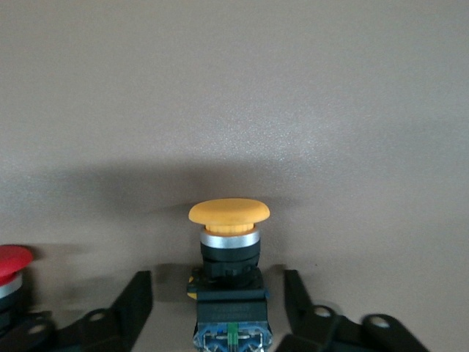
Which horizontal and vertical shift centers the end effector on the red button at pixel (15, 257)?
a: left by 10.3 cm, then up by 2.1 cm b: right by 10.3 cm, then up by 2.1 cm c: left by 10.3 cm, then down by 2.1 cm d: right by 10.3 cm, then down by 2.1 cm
a
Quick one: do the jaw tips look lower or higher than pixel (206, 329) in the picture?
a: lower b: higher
b
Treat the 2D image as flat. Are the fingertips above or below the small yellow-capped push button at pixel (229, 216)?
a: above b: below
b
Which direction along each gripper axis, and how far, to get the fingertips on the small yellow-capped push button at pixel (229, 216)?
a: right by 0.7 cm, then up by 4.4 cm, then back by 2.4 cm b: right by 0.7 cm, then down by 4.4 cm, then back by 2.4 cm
a
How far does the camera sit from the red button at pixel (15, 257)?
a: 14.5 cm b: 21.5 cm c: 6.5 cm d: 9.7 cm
a
